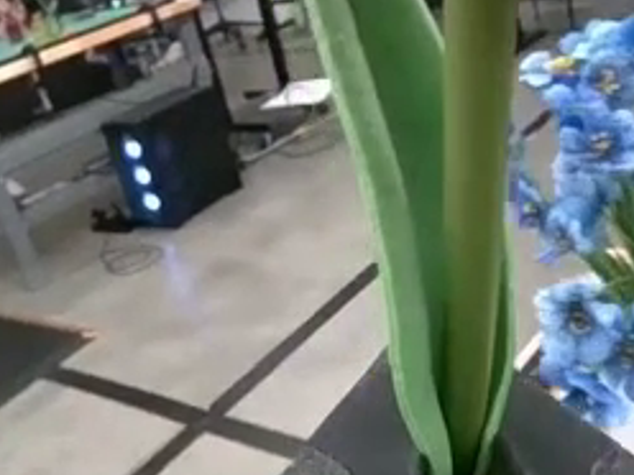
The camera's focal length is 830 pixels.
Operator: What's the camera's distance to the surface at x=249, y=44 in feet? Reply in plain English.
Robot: The surface at x=249, y=44 appears at a camera distance of 18.0 feet.
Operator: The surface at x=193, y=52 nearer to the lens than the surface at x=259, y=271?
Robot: no
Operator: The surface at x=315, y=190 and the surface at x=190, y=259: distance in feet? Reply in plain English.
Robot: The distance separating the surface at x=315, y=190 and the surface at x=190, y=259 is roughly 2.2 feet.
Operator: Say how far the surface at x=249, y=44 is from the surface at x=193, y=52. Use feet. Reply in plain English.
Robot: A straight line from the surface at x=249, y=44 to the surface at x=193, y=52 would be 5.7 feet long.
